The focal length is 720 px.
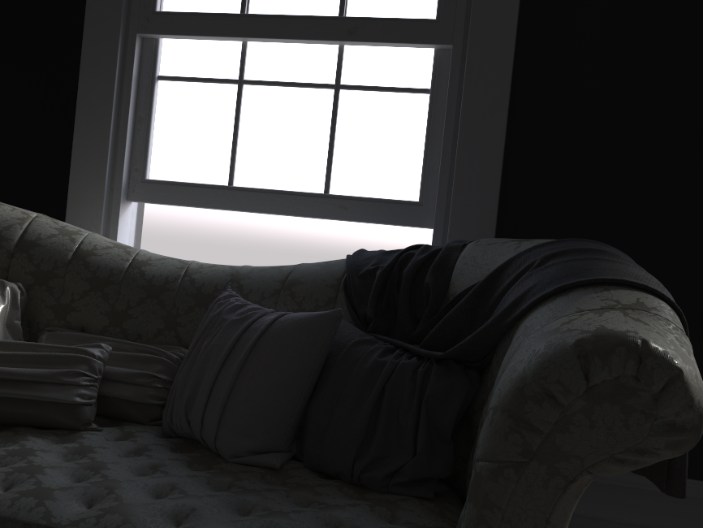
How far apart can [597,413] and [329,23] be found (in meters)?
2.19

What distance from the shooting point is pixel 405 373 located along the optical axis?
1877mm

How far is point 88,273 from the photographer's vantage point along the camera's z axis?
2.52 m

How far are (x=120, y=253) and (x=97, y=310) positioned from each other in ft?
0.80

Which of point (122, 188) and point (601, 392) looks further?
point (122, 188)

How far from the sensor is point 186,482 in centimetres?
170

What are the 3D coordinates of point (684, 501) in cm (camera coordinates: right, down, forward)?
(126, 90, 270)

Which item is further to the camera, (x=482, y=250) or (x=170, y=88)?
(x=170, y=88)

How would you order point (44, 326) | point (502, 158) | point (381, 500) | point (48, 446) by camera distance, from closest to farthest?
point (381, 500) → point (48, 446) → point (44, 326) → point (502, 158)

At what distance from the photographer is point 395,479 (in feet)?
5.81

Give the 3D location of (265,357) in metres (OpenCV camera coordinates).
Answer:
(-0.23, 0.26, 1.96)

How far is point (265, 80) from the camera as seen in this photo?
3.07 meters

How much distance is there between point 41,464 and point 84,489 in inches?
7.6

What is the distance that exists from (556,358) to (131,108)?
246 centimetres

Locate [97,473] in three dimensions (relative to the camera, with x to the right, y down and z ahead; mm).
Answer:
(-611, 502, 1721)

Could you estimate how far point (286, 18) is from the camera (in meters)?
2.98

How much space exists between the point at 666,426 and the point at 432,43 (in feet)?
6.66

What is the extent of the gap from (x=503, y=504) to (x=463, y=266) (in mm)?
952

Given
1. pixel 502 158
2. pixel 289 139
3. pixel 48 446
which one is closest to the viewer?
pixel 48 446

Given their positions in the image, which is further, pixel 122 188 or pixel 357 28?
pixel 122 188

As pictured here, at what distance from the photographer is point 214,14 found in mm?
3051

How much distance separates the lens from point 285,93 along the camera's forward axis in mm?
3059

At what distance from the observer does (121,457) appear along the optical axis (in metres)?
1.85
